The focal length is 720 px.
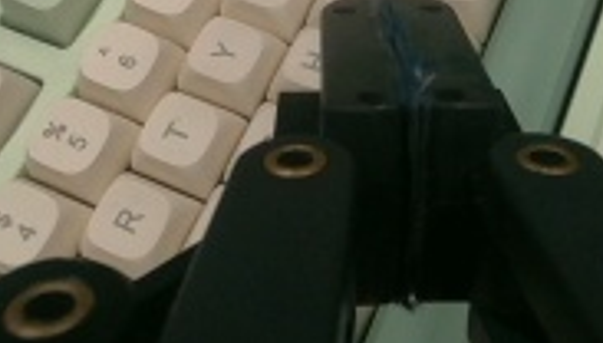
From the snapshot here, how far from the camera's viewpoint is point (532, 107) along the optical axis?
0.423 ft

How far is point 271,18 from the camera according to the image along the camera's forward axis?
147 mm

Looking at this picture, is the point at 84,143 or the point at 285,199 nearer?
the point at 285,199

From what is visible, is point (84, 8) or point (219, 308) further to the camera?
point (84, 8)

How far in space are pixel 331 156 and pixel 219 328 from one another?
26 millimetres

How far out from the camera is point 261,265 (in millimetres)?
62

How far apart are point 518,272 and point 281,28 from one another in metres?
0.09

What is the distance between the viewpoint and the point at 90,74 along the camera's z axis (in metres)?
0.14

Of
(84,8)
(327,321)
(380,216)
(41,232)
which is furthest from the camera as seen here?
(84,8)

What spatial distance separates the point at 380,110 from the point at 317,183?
1.4 cm

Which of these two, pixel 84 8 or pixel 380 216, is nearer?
pixel 380 216

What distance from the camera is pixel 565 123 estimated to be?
133 millimetres

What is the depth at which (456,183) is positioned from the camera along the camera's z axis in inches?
3.20

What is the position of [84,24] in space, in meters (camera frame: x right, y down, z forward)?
(-0.048, -0.032, 0.158)

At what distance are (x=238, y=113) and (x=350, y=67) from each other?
0.194 feet

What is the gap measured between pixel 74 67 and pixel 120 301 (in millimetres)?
103

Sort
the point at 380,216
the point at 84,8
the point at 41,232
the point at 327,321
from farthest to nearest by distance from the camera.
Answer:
the point at 84,8 > the point at 41,232 > the point at 380,216 > the point at 327,321

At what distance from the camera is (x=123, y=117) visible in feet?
0.48

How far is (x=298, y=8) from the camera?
14.9 cm

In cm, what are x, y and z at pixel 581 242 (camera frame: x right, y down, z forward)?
(2.4, 0.6, 6.1)

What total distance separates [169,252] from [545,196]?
82 millimetres

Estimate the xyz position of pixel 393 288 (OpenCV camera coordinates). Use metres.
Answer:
(0.011, 0.014, 0.089)

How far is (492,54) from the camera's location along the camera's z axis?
0.14 meters
